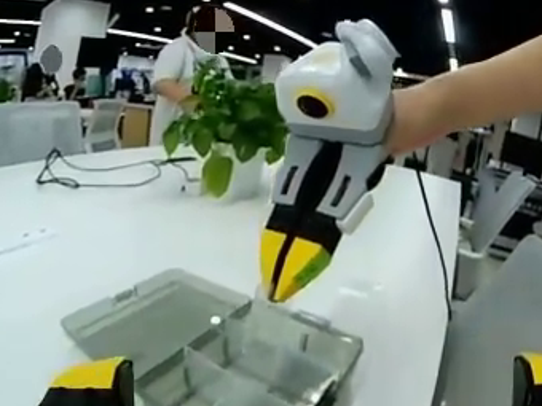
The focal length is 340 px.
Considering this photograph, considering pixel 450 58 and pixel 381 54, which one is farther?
pixel 450 58

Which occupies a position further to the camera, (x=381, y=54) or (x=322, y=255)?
(x=322, y=255)

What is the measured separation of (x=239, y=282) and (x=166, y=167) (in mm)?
676

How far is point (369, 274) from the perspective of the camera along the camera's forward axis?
0.490 metres

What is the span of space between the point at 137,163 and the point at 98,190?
0.330 m

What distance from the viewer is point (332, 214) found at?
0.734 feet

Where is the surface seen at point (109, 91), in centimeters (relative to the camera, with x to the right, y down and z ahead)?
(-196.9, -132.0, 353.4)

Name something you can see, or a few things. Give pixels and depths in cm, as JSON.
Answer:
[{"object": "box", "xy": [220, 384], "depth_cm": 22.2}]

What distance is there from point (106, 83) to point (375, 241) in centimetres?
389.7

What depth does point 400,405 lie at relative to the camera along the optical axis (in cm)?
24.2

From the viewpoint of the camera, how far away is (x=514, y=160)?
2670 mm

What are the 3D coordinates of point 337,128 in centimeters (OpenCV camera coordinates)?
(4.5, -5.3, 22.8)

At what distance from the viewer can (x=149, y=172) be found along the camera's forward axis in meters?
0.913

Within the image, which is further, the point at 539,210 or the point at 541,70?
the point at 539,210

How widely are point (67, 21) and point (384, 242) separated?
593.3 centimetres

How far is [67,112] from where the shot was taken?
1048 mm

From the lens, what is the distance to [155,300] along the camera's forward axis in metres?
0.331

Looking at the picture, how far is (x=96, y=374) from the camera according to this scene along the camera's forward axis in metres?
0.082
